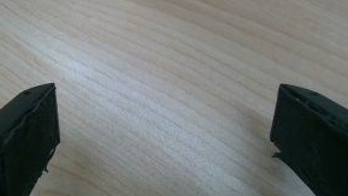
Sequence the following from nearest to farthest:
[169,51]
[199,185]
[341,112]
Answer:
1. [341,112]
2. [199,185]
3. [169,51]

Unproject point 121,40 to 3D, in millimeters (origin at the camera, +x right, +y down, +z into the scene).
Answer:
(-26, -29, 129)

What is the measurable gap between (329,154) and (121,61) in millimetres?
88

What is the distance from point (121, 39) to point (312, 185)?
0.10m

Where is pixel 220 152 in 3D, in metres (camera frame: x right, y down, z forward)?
(0.018, 0.021, 0.110)

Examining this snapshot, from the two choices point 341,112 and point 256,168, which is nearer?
point 341,112

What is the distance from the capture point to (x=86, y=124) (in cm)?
11.1

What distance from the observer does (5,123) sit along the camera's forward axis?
0.06m

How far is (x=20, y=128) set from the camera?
6.5 cm

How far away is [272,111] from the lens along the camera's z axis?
0.12 metres

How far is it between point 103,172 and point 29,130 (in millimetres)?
43

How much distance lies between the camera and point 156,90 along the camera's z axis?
0.12m

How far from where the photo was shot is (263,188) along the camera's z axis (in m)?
0.11

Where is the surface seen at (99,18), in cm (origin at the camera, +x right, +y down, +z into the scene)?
(-4.0, -4.2, 13.3)

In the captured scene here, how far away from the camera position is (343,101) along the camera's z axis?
12.1 cm

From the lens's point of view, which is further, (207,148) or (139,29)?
(139,29)

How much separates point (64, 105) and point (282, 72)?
0.10 metres

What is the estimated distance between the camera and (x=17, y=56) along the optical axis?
12.4 cm

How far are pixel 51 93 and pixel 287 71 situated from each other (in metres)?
0.10

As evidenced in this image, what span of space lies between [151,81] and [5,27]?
3.47 inches

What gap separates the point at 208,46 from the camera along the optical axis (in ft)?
0.41

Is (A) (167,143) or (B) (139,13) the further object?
(B) (139,13)

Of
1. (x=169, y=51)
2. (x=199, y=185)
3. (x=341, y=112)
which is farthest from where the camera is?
(x=169, y=51)
